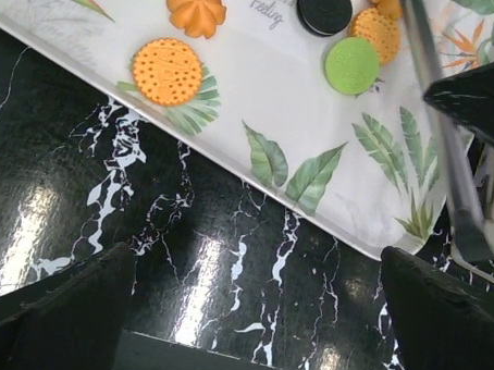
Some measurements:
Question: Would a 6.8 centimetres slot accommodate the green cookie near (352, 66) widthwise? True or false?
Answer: True

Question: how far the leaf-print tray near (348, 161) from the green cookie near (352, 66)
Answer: 7.5 centimetres

